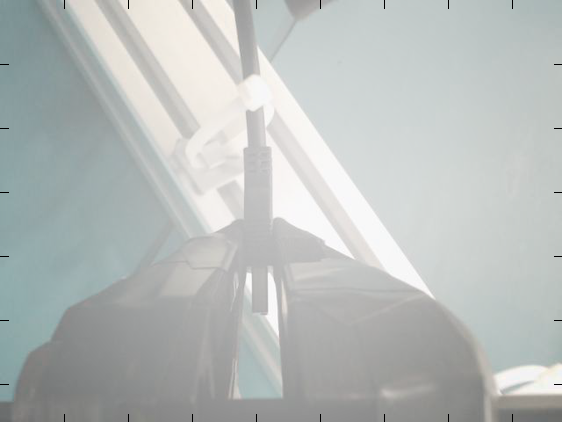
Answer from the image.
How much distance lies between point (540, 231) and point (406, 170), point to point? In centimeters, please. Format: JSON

{"answer_cm": 6.9}

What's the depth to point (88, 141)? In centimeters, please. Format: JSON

{"answer_cm": 21.6}

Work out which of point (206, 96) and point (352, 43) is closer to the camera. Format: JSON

{"answer": "point (206, 96)"}

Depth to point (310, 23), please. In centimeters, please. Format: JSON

{"answer_cm": 26.8}

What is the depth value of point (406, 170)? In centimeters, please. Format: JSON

{"answer_cm": 25.0}

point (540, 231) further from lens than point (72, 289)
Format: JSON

{"answer": true}

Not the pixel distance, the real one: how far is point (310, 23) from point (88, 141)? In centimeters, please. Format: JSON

{"answer_cm": 12.1}

